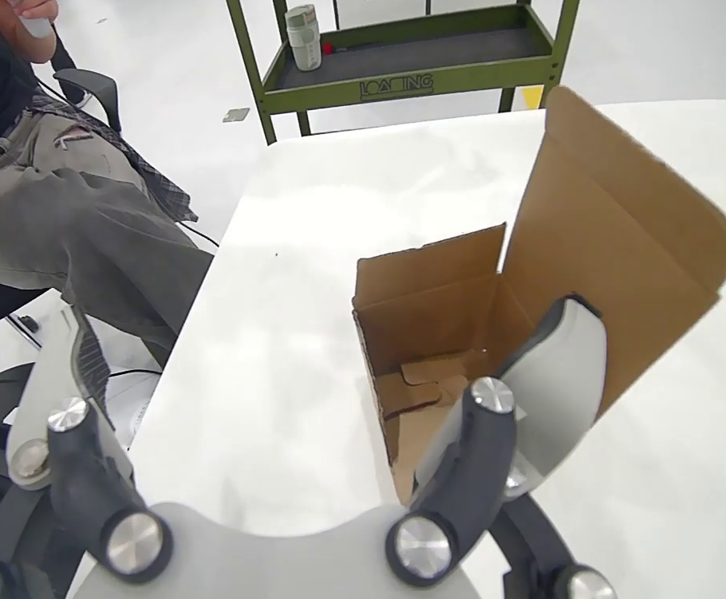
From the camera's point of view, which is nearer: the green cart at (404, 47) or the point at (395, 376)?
It's the point at (395, 376).
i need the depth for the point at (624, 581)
About 0.197 m from the camera.
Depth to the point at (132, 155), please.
Depth: 0.665 m.
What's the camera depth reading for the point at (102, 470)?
Somewhere near 0.064 m.
